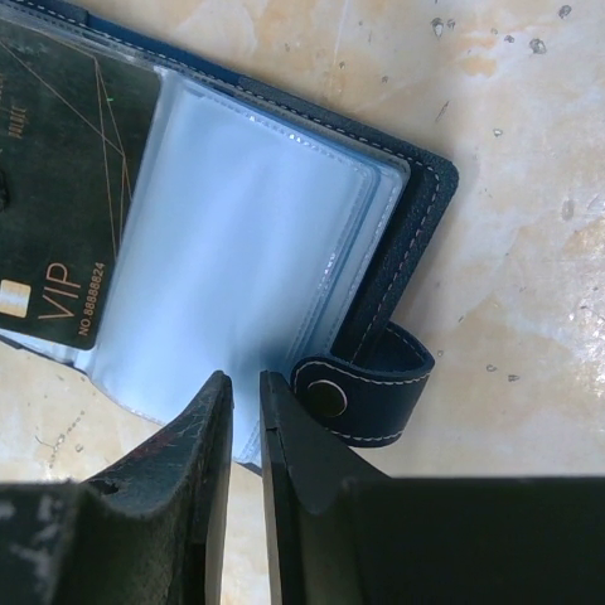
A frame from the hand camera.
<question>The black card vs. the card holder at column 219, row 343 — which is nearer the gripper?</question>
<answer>The card holder.</answer>
